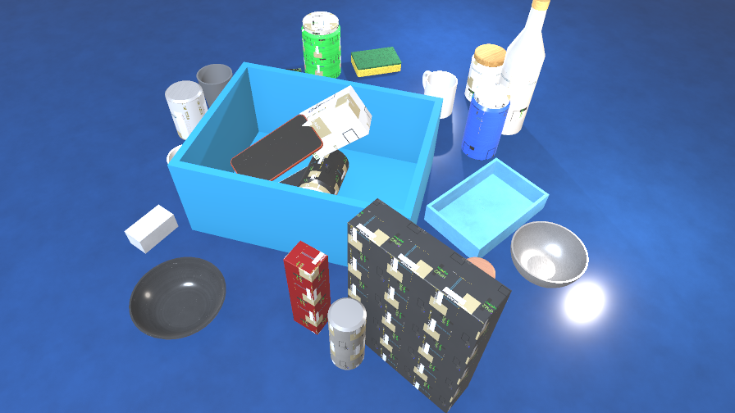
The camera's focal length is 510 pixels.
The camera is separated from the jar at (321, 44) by one hundred seventeen centimetres.
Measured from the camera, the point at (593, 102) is one hundred twenty-three centimetres away.
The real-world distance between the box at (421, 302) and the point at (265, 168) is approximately forty-three centimetres.
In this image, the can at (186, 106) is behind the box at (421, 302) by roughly forty-three centimetres.
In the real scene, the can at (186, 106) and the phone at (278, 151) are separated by twenty-six centimetres, point to point.
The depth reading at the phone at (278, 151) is ninety-one centimetres.
